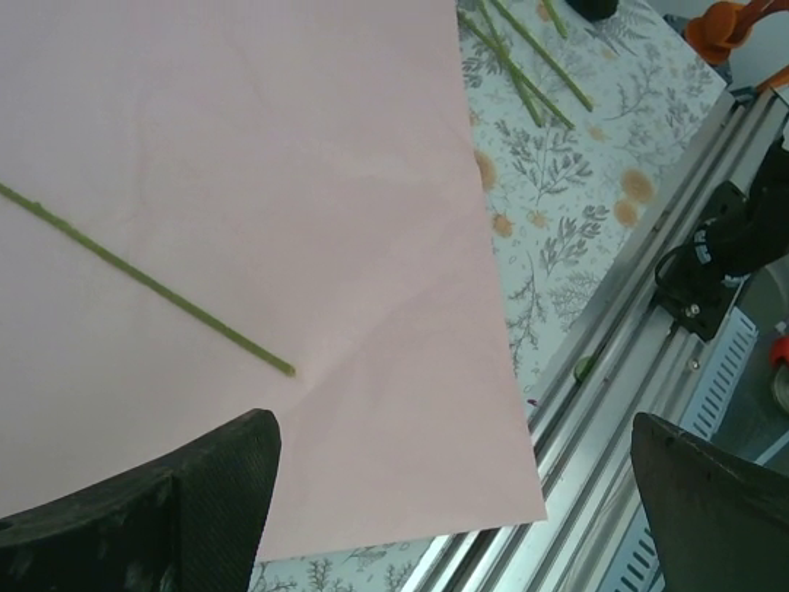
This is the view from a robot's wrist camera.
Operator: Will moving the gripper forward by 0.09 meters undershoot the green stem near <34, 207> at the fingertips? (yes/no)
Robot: yes
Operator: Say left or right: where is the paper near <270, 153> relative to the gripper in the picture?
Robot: left
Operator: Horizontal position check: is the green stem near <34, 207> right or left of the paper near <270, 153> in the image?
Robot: left
